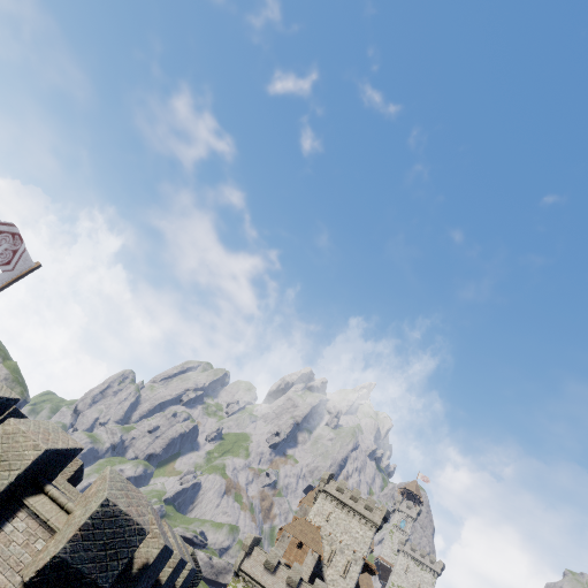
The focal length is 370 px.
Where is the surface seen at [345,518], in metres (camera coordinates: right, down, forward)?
(8.19, 35.37, 56.94)

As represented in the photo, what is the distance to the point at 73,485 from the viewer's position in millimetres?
17979

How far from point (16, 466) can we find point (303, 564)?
5539 cm

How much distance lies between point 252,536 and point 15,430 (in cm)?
4382

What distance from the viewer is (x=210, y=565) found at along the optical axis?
256 ft

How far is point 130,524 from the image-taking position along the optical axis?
7830 mm

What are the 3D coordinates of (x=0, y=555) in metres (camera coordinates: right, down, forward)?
(-5.87, 5.25, 7.30)

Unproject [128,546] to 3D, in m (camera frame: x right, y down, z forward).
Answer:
(-3.51, 5.37, 7.72)

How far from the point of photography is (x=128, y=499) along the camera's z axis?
8295 millimetres

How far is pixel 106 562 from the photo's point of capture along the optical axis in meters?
7.42

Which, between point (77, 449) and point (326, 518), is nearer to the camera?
point (77, 449)

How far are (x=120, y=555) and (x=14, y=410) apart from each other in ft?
42.3

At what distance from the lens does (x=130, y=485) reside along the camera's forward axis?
895 cm

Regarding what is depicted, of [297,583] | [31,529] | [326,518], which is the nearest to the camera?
[31,529]

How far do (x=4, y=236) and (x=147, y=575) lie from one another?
11.1 m

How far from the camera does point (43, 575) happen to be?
22.5ft

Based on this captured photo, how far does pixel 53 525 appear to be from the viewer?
763 centimetres

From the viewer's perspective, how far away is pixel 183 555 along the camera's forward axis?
12.1 m

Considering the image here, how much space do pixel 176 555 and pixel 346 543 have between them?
53.8 m

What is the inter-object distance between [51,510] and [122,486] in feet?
4.61

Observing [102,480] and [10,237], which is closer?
[102,480]

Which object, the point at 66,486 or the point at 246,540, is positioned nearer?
the point at 66,486

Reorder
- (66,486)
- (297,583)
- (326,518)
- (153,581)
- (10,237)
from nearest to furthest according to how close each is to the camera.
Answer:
(153,581), (10,237), (66,486), (297,583), (326,518)
